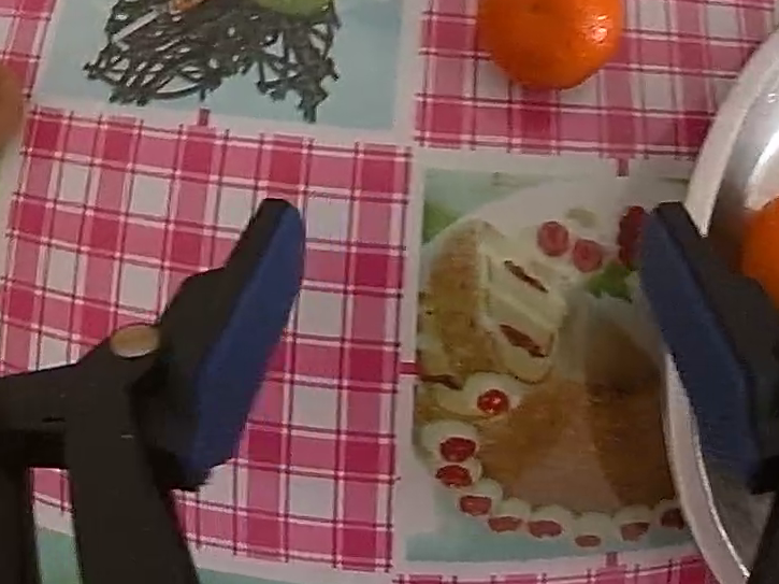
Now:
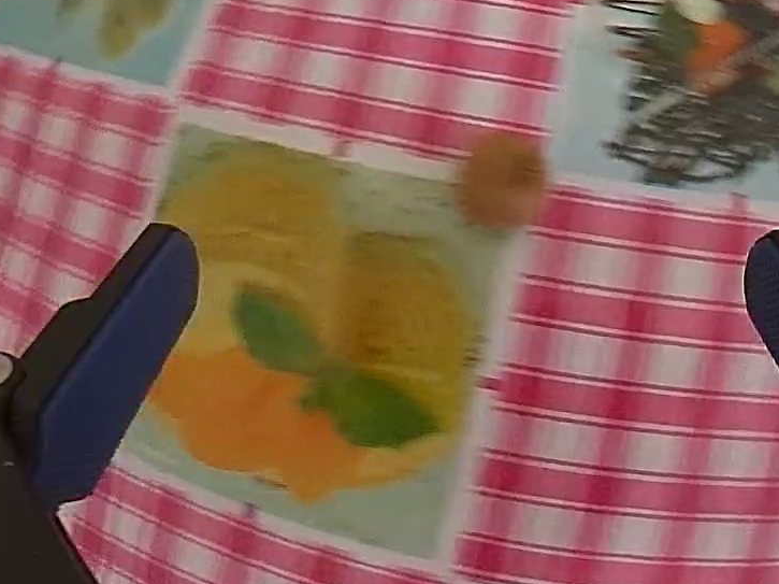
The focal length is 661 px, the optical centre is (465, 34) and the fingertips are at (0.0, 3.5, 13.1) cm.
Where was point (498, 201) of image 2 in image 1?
out of view
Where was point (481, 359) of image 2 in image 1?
out of view
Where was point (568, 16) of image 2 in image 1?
out of view
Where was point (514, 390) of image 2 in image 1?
[7, 303]
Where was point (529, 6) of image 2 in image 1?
out of view
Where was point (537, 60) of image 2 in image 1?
out of view
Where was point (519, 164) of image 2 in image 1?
out of view
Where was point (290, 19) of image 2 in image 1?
out of view
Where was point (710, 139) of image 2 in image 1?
[183, 55]
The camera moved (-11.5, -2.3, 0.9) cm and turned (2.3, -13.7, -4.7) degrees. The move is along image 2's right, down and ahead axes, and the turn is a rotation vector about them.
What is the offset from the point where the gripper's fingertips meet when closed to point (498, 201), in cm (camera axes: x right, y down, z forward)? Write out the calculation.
Match in image 1: out of view, so can't triangulate
Estimated depth ≈ 17.1 cm
Right of the camera = (x − centre x) × depth ÷ focal length = (498 − 465) × 17.1 ÷ 661 = 0.9 cm
Down from the camera = (y − centre y) × depth ÷ focal length = (201 − 34) × 17.1 ÷ 661 = 4.3 cm
From the fingertips = (right, down, depth) − fingertips = (0.9, 4.3, 17.1) − (0.0, 3.5, 13.1) = (0.9, 0.8, 4.0) cm
Between the fingers? no
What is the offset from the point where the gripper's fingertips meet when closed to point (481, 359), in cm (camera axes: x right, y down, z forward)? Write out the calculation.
Match in image 1: out of view, so can't triangulate
Estimated depth ≈ 17.0 cm
Right of the camera ≈ 0.5 cm
Down from the camera ≈ 9.1 cm
From the fingertips = (right, down, depth) − fingertips = (0.5, 9.1, 17.0) − (0.0, 3.5, 13.1) = (0.5, 5.6, 3.9) cm
Between the fingers? no
